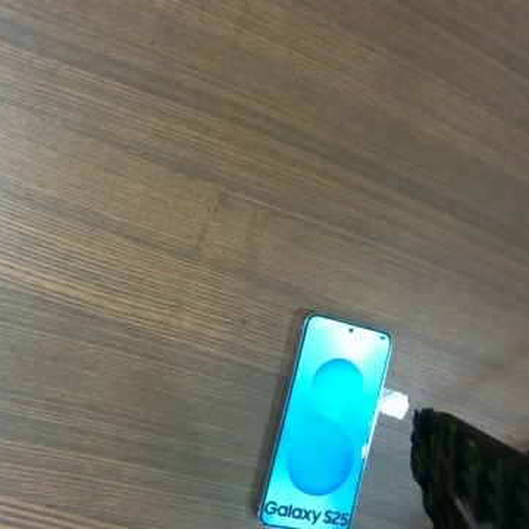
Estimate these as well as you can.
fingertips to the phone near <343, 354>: 25.8 centimetres
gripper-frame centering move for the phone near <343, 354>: 10.0 centimetres right, 12.9 centimetres down
